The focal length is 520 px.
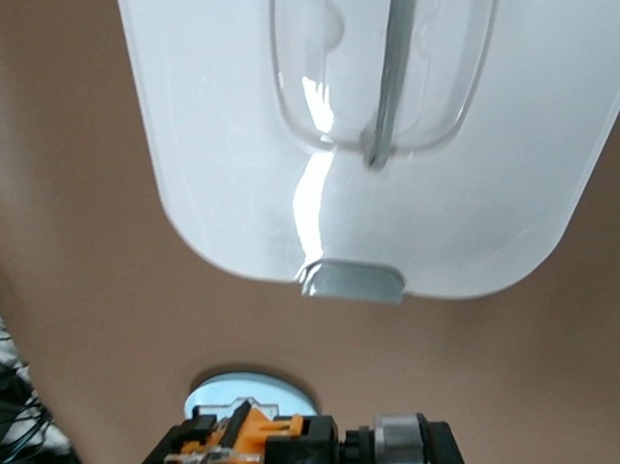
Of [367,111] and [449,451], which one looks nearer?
[449,451]

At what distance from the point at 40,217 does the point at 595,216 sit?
54.4 cm

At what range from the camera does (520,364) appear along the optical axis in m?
0.592

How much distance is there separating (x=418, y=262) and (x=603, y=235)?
25.4 centimetres

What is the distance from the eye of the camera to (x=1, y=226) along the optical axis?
563 millimetres

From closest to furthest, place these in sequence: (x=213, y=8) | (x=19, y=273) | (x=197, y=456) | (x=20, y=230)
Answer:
(x=197, y=456)
(x=213, y=8)
(x=20, y=230)
(x=19, y=273)

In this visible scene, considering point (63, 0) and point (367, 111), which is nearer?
point (367, 111)

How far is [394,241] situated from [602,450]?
600 millimetres

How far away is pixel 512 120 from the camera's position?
0.832 feet

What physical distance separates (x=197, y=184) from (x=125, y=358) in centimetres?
47.1

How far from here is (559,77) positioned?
23.8cm

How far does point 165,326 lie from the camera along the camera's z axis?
2.083 feet

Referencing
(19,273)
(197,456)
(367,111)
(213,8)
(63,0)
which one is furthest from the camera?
(19,273)

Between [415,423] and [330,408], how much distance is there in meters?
0.604

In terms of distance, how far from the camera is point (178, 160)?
0.957 ft

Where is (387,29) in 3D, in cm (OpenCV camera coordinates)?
(3.6, -9.2, 23.5)

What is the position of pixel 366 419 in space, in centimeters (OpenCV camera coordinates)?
(8.0, 26.4, 70.8)

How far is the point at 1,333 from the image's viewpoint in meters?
0.704

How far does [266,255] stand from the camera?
328 mm

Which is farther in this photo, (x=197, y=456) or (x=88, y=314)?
(x=88, y=314)

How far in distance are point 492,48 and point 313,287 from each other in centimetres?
17.7

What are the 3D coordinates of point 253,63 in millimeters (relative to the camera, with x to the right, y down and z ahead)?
(-27, -81, 253)

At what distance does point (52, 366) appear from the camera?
0.724 metres
